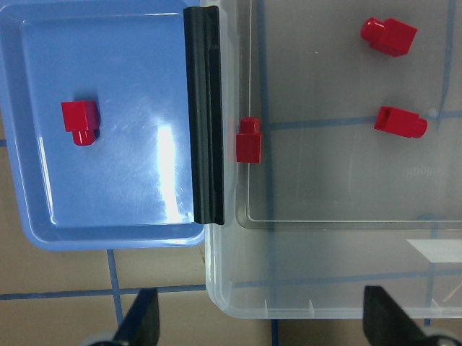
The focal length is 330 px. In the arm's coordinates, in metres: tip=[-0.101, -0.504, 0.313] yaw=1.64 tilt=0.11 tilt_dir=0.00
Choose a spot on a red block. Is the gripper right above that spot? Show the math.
Red block: at (390, 36)
Where the gripper would land: (243, 167)
Gap right in the picture ≈ 0.176 m
Gap up in the picture ≈ 0.165 m
Picture right, in the arm's axes = (cos(yaw), sin(yaw)) = (cos(1.64), sin(1.64)) = (-0.069, 0.998)
Picture up, in the arm's axes = (-sin(yaw), cos(yaw)) = (-0.998, -0.069)
Move = gap right · picture right + gap up · picture up = 0.176 · (-0.069, 0.998) + 0.165 · (-0.998, -0.069) = (-0.177, 0.164) m
New position = tip + move = (-0.101, -0.504) + (-0.177, 0.164) = (-0.278, -0.340) m
Length of the move = √((-0.177)² + 0.164²) = 0.241 m
Lined up (within 0.02 m)? 0.241 ≥ 0.02, so no
